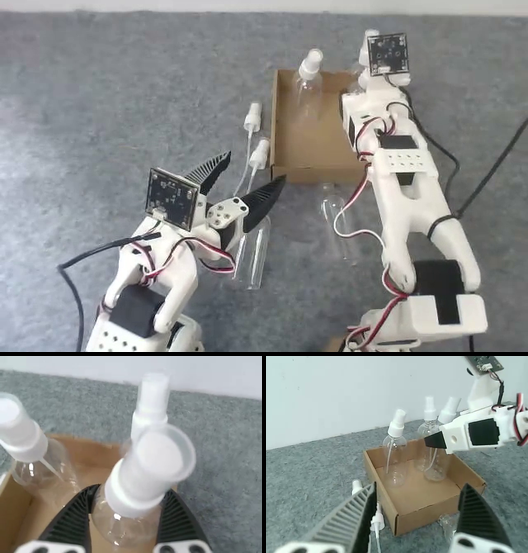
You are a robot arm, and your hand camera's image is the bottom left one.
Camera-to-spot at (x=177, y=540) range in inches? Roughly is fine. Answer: 3 in
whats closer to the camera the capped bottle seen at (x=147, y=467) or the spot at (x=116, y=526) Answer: the capped bottle seen at (x=147, y=467)
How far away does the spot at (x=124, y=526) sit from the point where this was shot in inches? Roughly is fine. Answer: 4 in
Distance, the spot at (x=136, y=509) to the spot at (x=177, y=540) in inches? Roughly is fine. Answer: 1 in
